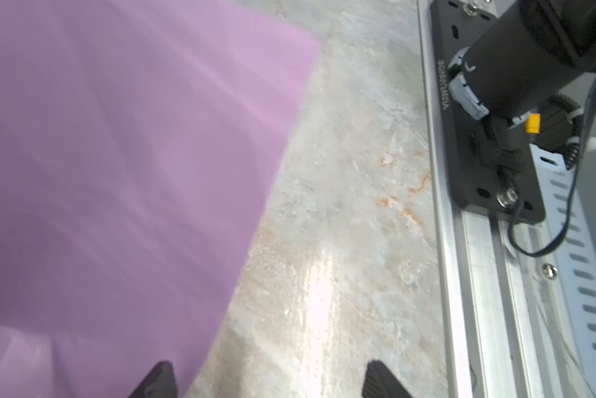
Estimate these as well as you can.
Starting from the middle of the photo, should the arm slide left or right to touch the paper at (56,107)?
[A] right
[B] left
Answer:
[B]
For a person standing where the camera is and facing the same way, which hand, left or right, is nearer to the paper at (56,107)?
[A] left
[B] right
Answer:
[A]
